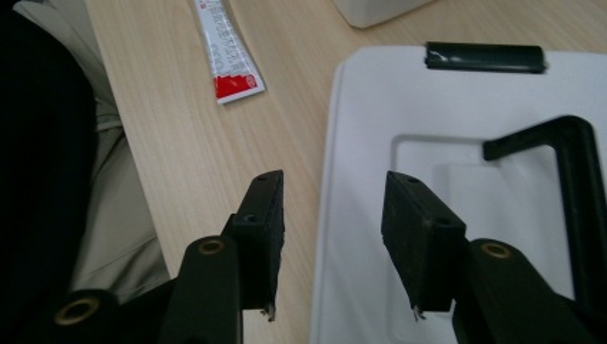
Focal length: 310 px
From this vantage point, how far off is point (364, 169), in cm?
17.6 cm

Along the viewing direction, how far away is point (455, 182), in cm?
17.2 cm

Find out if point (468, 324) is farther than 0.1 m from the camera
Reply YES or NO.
NO

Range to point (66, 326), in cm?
5.1 cm

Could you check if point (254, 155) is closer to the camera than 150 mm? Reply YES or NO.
NO

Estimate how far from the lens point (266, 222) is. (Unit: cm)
7.7 cm

